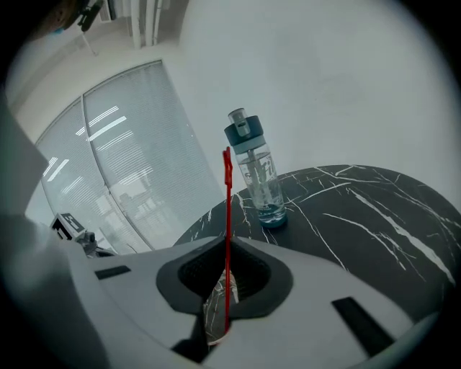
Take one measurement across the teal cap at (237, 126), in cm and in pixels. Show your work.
Physical size ≈ 6.2 cm
Edges: (225, 132), (258, 118)
Size in the image = √((258 - 225)² + (132 - 118)²) = 36 px
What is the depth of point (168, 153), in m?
1.030
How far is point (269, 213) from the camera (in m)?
0.228
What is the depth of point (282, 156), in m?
0.610
